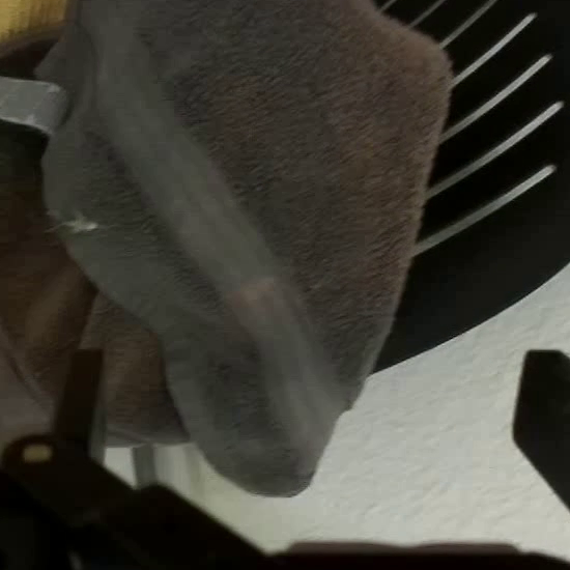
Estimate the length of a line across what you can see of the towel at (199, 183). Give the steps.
Real size ≈ 21.5 cm
Edge pixels: (56, 131), (409, 261)
Size in pixels = sqrt((409 - 56)^2 + (261 - 131)^2) = 376 px
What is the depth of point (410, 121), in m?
0.36
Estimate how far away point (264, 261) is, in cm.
39.3
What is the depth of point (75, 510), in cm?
10.0
